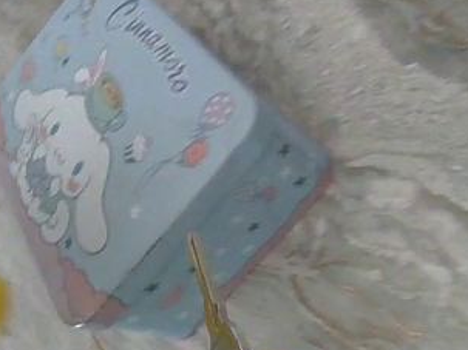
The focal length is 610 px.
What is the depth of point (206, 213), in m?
0.253
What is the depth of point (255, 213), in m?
0.275
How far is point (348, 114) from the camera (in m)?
0.303
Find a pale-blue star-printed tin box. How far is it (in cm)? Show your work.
Location: (132, 147)
Edge pixels: (40, 266), (221, 63)
Apparent span = sqrt((221 - 40)^2 + (266 - 63)^2) = 272 px
Physical span ≈ 12.7 cm
Depth = focal length * physical span / apparent span = 610 * 12.7 / 272 = 28.5 cm
